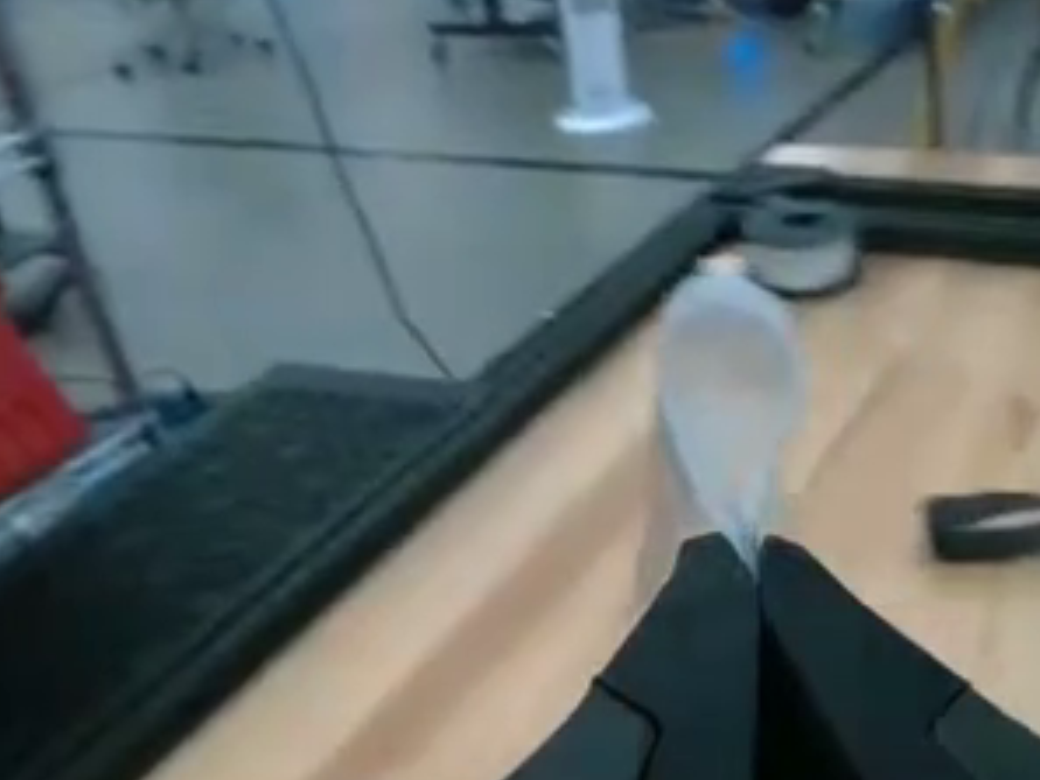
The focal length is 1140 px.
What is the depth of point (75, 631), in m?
0.68
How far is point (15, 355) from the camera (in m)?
1.19
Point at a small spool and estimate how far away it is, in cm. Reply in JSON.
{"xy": [796, 236], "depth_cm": 63.5}
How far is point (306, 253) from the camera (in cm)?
296.7
